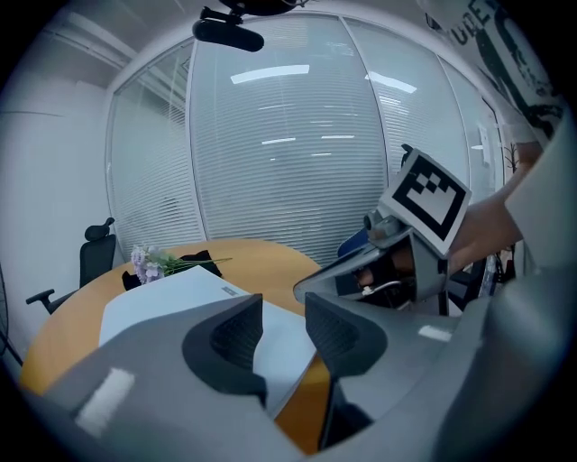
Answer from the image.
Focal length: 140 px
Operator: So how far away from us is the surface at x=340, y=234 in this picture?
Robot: 0.722m
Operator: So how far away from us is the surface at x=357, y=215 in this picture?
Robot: 0.698m
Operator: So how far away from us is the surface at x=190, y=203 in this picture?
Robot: 0.685m
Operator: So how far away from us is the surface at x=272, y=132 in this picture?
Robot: 0.606m
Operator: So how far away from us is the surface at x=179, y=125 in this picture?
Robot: 0.571m
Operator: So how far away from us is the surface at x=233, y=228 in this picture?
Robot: 0.734m
